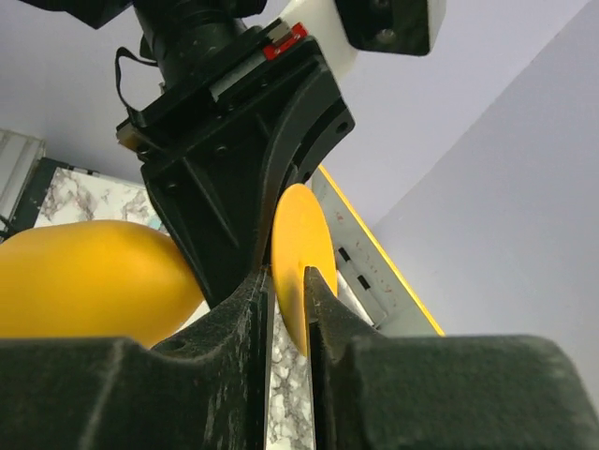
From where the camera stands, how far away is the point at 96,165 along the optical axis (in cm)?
67.4

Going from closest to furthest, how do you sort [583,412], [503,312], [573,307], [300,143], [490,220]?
[583,412], [300,143], [573,307], [503,312], [490,220]

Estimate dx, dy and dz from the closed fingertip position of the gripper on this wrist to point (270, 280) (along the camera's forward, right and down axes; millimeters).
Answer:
(-17, -6, 0)

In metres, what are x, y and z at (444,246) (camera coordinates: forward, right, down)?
(0.781, 0.302, 0.039)

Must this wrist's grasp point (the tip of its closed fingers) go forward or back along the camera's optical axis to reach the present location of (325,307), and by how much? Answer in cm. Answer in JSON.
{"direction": "back", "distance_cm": 5.0}

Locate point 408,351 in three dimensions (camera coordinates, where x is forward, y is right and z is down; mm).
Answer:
(33, 10, 11)

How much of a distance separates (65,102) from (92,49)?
0.353ft

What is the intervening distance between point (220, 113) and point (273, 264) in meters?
0.074

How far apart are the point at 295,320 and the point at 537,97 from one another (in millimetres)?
726

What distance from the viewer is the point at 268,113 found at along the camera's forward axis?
15.9 cm

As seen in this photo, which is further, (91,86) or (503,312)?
(503,312)

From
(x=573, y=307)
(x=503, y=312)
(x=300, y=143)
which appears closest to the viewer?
(x=300, y=143)

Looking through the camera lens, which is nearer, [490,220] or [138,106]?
[138,106]

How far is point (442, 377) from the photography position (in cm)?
3.0

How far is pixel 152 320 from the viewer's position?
0.546 ft

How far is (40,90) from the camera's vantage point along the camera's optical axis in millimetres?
556

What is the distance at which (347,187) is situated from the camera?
0.849 metres

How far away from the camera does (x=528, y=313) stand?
0.605 meters

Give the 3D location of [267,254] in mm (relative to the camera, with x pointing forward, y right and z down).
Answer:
(149, -14, 11)

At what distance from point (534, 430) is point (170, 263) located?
6.38 inches

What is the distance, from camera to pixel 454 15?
586 mm

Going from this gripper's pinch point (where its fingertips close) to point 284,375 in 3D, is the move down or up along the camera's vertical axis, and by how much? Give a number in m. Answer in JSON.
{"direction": "down", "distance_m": 0.215}

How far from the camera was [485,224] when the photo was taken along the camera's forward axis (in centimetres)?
70.3

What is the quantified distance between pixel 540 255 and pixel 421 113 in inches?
13.32

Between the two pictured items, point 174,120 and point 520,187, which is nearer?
point 174,120

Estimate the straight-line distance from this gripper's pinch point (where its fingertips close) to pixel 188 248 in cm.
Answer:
4.7

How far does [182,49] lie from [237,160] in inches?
2.60
